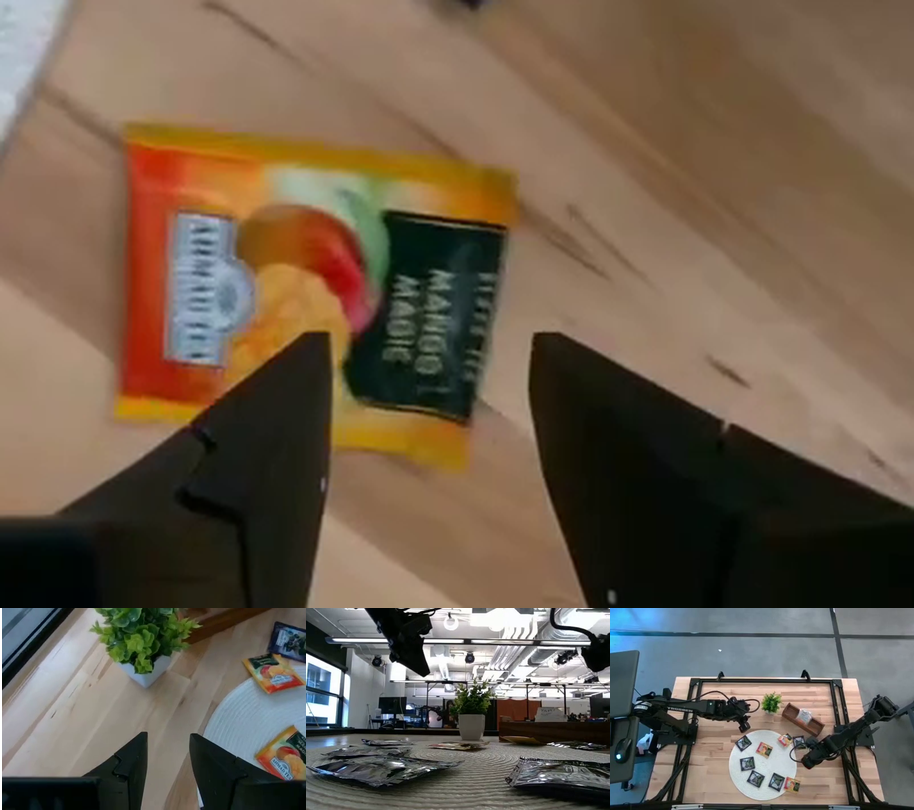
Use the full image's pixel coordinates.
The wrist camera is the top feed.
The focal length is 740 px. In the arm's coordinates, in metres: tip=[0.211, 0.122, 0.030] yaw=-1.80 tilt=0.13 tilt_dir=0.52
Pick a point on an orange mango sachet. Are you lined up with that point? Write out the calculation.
Orange mango sachet: pixel (311, 297)
Where the gripper would land: (442, 275)
Gap right in the picture ≈ -0.027 m
Gap up in the picture ≈ -0.005 m
Picture right, in the arm's axes = (cos(yaw), sin(yaw)) = (cos(-1.80), sin(-1.80)) = (-0.227, -0.974)
Picture up, in the arm's axes = (-sin(yaw), cos(yaw)) = (0.974, -0.227)
Move = gap right × picture right + gap up × picture up = -0.027 × (-0.227, -0.974) + (-0.005) × (0.974, -0.227) = (0.001, 0.027) m
Goal = tip + move = (0.211, 0.122) + (0.001, 0.027) = (0.212, 0.149) m
Distance to move = √(0.001² + 0.027²) = 0.027 m
Lined up (within 0.02 m)? 0.027 ≥ 0.02, so no
